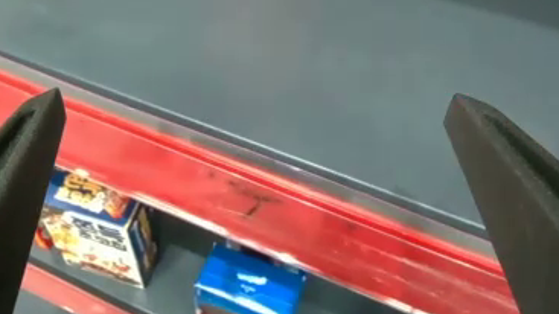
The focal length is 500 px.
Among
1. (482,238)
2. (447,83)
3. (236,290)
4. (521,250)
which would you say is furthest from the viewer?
(236,290)

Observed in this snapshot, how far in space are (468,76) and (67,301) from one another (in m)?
0.531

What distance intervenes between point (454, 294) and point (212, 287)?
280 millimetres

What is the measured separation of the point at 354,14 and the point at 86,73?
0.138 m

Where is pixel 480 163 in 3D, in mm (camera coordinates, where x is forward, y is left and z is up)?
(116, -44, -1)

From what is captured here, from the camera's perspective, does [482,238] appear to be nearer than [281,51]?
Yes

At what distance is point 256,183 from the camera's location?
20.8cm

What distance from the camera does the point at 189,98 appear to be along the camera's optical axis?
22.1cm

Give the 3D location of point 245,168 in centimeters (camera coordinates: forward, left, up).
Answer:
(20.7, 1.5, -0.5)

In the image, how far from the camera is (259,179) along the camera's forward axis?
0.676ft

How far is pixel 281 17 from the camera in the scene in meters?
0.255

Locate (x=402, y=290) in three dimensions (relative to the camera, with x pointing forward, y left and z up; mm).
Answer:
(215, -49, -54)

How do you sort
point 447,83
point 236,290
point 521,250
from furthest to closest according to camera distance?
point 236,290 → point 447,83 → point 521,250

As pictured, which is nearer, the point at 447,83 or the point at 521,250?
the point at 521,250

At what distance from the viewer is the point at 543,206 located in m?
0.094

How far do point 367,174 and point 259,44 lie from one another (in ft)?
0.276

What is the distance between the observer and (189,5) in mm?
254

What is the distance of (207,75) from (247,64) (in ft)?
0.065

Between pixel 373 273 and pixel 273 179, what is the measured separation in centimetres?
5.7

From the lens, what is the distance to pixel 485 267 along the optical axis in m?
0.198

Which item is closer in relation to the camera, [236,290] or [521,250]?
[521,250]

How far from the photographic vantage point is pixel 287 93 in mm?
228

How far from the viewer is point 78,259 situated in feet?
1.741
